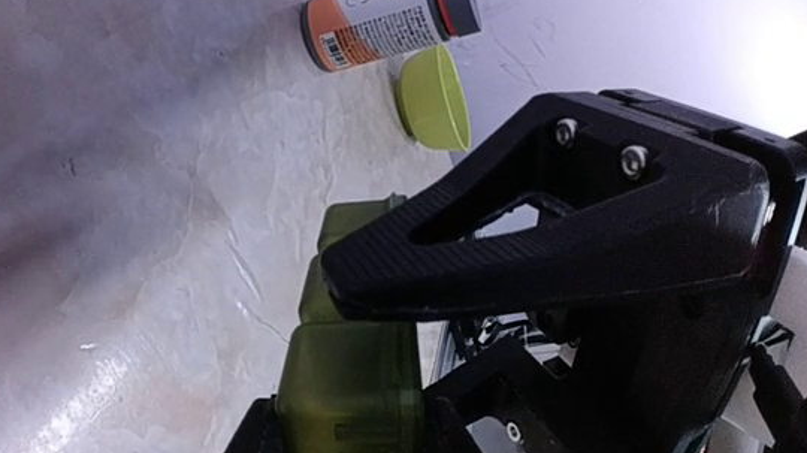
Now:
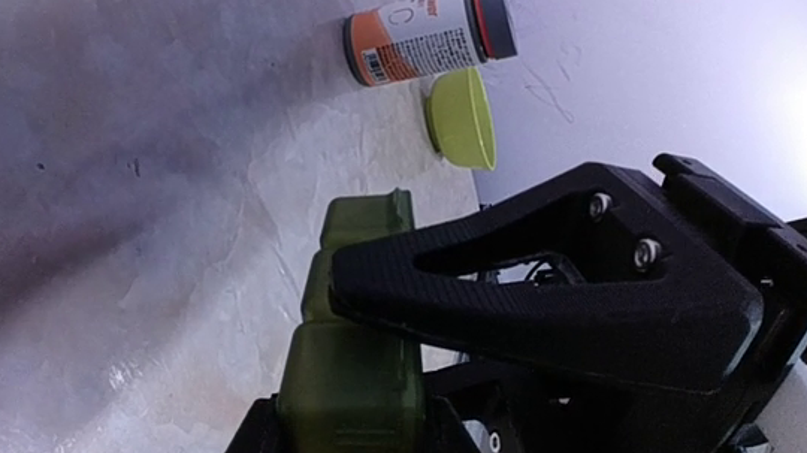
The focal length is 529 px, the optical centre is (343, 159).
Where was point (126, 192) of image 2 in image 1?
[61, 192]
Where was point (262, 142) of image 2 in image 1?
[211, 134]
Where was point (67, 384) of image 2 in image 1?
[8, 392]
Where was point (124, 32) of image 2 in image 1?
[56, 29]
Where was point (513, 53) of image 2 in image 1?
[476, 29]
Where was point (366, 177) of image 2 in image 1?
[331, 164]
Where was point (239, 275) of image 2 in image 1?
[191, 272]
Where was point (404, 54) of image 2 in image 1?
[363, 36]
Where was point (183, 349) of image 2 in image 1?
[131, 351]
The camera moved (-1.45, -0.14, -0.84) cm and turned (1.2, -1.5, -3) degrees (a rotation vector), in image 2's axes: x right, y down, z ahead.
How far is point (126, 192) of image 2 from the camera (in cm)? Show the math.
Match in image 1: (61, 192)
Lens distortion: too large to triangulate
Estimated depth ≈ 15.4 cm
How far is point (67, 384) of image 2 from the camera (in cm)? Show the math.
Match in image 1: (8, 392)
Lens distortion: too large to triangulate
Estimated depth ≈ 11.9 cm
